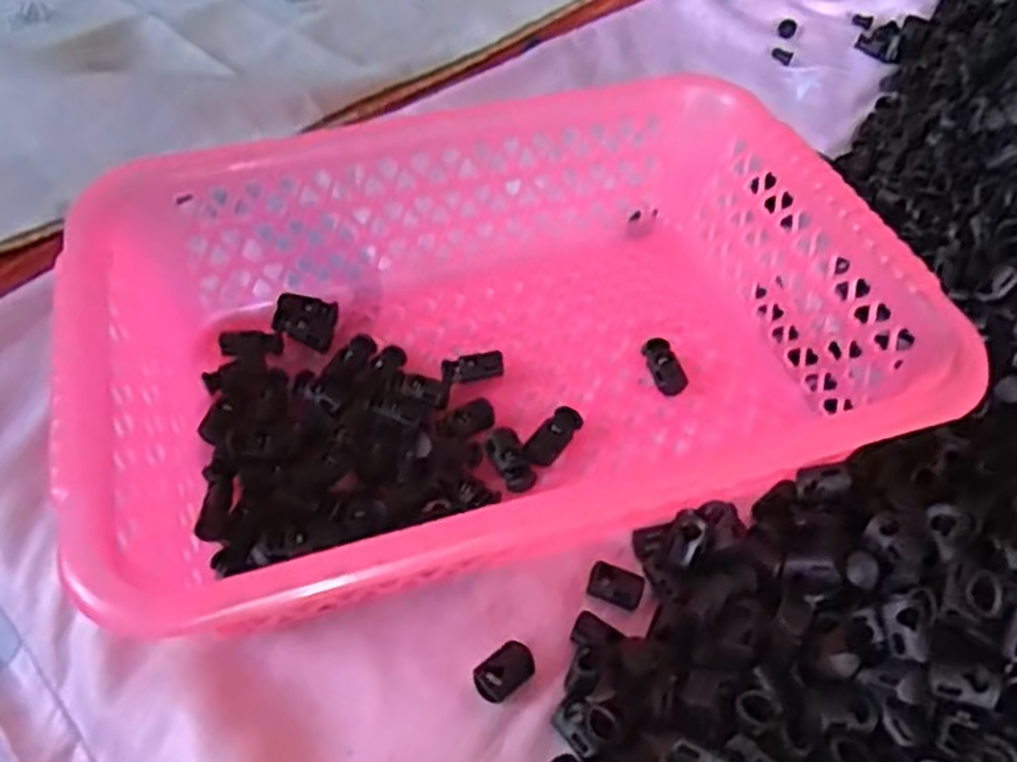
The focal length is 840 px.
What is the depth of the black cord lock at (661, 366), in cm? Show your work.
Edges: (650, 338), (678, 394)
True span: about 2.8 cm
Span in pixels = sqrt((678 - 650)^2 + (394 - 338)^2) = 63 px
Depth = focal length * true span / span in pixels = 840 * 2.8 / 63 = 37.3 cm
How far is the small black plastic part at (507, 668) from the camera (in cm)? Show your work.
Edges: (478, 693), (530, 649)
True span: about 2.3 cm
Span in pixels = sqrt((530 - 478)^2 + (693 - 649)^2) = 68 px
Depth = focal length * true span / span in pixels = 840 * 2.3 / 68 = 28.4 cm
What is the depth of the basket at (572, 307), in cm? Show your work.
Edges: (52, 490), (980, 336)
True span: about 37.8 cm
Span in pixels = sqrt((980 - 52)^2 + (490 - 336)^2) = 941 px
Depth = focal length * true span / span in pixels = 840 * 37.8 / 941 = 33.7 cm
